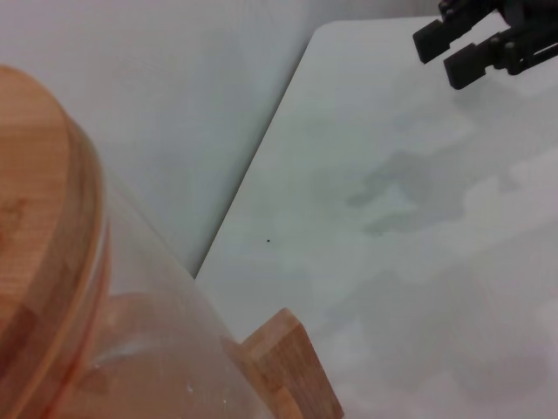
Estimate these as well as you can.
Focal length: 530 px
Depth to the spot at column 524, row 102, please. Depth: 49.7 centimetres.
Judging by depth only, is the spot at column 157, row 186 nearer to the viewer than the spot at column 463, row 386? Write 1 for yes and 0 for no. 0
How far are the spot at column 394, row 251 and the spot at column 157, row 186 from each other? They're about 20.1 centimetres apart.
Need depth of the spot at column 459, row 181 from the camera. Roughly 46.2 centimetres.
How far is the spot at column 389, row 195 from me, looking through this camera? Its depth is about 47.2 centimetres.
How far from the camera would you say the spot at column 394, row 251 is? 43.5 centimetres, roughly.
Roughly how far is the spot at column 519, row 251 from the spot at column 524, row 102 in the actual scene? 16.7 centimetres or so.
Where along the depth axis is the spot at column 519, row 251, counting from the camera? Estimated at 40.5 centimetres.
